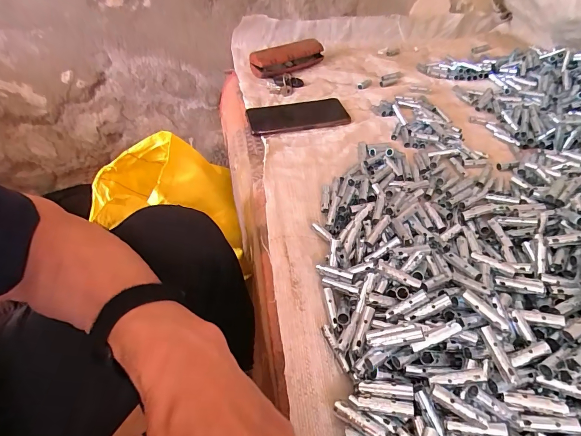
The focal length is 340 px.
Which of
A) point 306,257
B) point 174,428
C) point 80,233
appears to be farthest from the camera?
point 306,257

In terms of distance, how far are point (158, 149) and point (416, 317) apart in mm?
548

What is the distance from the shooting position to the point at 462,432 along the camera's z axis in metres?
0.25

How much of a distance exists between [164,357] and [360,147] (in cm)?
37.8

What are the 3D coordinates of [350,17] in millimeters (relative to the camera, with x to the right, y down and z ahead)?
(137, -452, 738)

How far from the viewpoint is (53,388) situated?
0.37 m

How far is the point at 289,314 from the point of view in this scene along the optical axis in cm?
32.0

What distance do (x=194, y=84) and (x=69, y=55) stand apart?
23.6 centimetres

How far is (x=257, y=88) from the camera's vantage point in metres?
0.65

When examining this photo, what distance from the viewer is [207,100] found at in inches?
32.10

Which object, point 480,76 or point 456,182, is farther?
point 480,76

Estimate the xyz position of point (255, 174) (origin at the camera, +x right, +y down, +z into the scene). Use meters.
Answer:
(-0.047, -0.061, 0.474)

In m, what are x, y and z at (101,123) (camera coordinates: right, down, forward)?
(-0.433, -0.221, 0.810)

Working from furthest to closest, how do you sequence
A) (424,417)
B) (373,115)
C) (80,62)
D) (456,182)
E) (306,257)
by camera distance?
(80,62), (373,115), (456,182), (306,257), (424,417)

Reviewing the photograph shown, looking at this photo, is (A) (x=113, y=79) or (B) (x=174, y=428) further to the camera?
(A) (x=113, y=79)

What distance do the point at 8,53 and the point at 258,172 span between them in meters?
0.58

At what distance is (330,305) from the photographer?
0.32 m

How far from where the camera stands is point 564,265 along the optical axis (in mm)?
311

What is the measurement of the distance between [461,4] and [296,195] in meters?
0.74

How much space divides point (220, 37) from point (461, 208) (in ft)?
1.96

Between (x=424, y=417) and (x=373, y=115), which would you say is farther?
(x=373, y=115)

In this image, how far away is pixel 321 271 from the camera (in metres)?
0.35

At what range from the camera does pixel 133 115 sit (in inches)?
31.87
